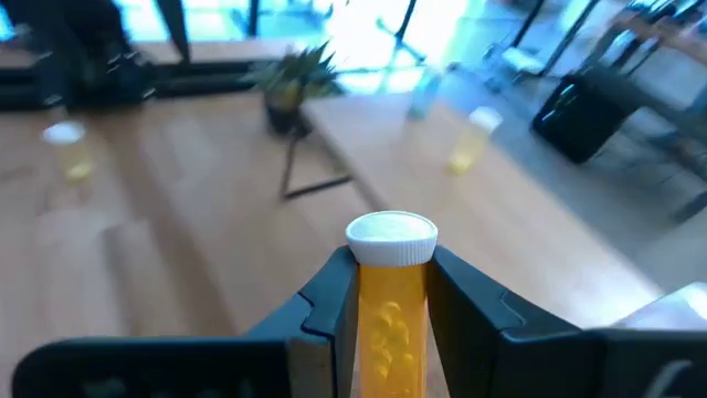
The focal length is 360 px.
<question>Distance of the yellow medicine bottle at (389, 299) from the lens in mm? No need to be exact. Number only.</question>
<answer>94</answer>
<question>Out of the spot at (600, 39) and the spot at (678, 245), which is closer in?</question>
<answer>spot at (678, 245)</answer>
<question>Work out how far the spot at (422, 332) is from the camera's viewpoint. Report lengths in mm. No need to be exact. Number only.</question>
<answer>97</answer>
